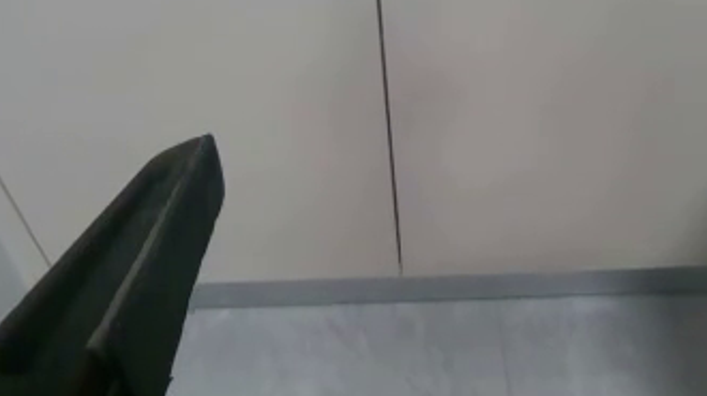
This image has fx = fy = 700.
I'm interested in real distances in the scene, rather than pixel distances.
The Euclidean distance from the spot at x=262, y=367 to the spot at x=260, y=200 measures 26.0 centimetres.
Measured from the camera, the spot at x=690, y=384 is 80.8 centimetres away.
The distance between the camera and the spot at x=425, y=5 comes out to 59.6 centimetres.
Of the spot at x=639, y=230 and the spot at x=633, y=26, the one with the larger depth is the spot at x=639, y=230.
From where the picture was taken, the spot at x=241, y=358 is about 92.5 centimetres away.
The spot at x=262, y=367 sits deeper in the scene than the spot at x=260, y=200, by 14.4 centimetres.
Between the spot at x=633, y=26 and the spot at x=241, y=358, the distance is 63.0 centimetres.
